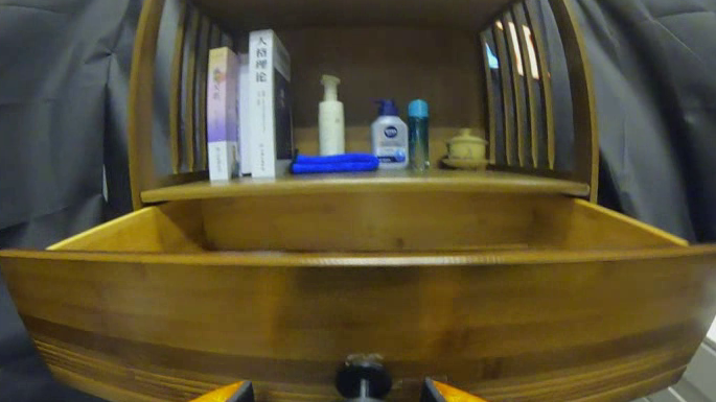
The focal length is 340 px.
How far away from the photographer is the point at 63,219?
617 millimetres

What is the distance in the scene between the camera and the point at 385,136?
57.5cm

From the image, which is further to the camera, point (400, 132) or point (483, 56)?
point (483, 56)

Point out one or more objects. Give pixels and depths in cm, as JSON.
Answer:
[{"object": "small lidded pot", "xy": [466, 148], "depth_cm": 59.1}, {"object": "white pump bottle", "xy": [331, 116], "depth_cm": 57.8}, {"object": "blue-capped bottle", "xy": [389, 135], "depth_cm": 57.5}, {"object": "wooden drawer", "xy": [367, 312], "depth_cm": 13.2}, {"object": "folded blue cloth", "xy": [336, 163], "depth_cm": 53.1}]

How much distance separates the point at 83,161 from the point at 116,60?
0.362m

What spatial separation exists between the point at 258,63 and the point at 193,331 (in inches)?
17.77

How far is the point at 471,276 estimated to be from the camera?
129 mm

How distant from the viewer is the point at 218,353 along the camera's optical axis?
13.7cm

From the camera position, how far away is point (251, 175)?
1.677 feet

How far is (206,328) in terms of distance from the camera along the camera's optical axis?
0.136 meters

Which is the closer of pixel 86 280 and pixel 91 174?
pixel 86 280

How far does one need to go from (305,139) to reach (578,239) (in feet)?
1.753

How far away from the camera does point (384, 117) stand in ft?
1.882

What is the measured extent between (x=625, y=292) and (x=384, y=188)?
9.98 inches

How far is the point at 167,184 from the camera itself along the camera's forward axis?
0.409 metres

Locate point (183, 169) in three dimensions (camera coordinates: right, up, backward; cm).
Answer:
(-25.7, 6.2, -46.3)

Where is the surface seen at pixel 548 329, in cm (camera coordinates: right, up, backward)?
(9.1, -6.5, -13.2)

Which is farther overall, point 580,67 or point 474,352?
point 580,67
